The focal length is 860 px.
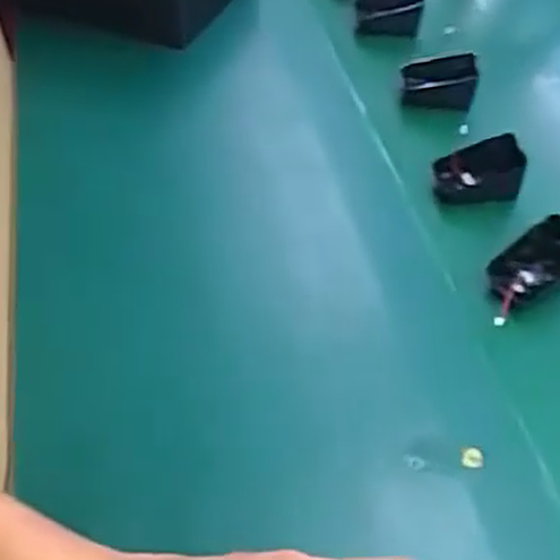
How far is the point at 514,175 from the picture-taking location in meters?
0.654

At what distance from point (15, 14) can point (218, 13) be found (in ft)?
0.653

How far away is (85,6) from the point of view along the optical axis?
81.8 centimetres

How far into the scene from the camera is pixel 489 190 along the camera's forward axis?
0.667m

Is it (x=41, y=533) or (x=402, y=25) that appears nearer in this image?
(x=41, y=533)

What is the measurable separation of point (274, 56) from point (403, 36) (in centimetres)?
13.1

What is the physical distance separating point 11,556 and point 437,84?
0.566 m

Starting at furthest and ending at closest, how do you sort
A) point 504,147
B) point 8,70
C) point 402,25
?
point 402,25 > point 8,70 > point 504,147

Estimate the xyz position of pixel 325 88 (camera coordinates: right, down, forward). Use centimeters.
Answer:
(4.2, -17.7, 78.8)

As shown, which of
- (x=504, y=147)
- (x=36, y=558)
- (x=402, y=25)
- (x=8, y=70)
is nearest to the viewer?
(x=36, y=558)

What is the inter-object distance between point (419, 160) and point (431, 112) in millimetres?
72

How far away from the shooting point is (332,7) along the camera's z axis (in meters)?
0.880

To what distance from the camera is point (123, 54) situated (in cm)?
80.2

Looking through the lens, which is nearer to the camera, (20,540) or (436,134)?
(20,540)

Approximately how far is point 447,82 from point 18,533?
0.560 meters

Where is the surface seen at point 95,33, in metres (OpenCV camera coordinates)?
(-0.181, -0.242, 0.829)

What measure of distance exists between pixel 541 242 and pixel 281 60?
336 millimetres

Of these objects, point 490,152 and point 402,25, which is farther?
point 402,25

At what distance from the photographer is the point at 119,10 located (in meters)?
0.813

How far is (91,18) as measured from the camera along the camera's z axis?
2.710 feet

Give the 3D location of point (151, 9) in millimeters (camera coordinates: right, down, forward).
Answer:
(-123, -257, 802)

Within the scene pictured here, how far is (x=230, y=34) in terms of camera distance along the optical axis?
84.3cm

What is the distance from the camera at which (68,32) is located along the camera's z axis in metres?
0.823
